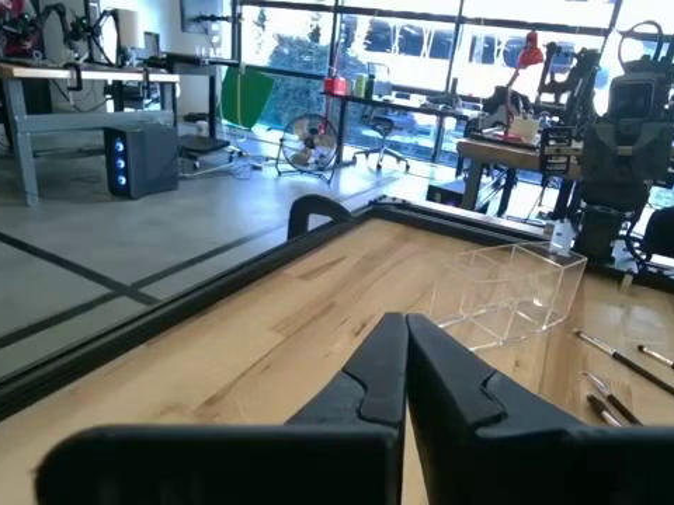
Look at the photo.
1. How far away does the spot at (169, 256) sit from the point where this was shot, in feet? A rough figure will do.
Maybe 8 feet.
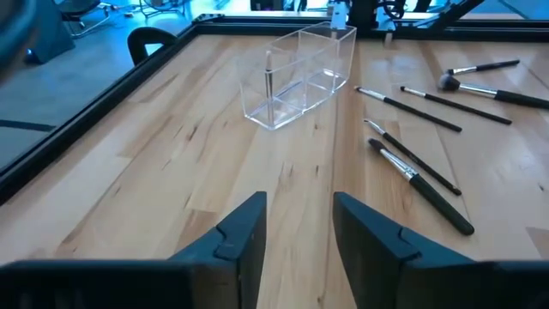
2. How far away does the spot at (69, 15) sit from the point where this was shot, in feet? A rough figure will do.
Maybe 11 feet.
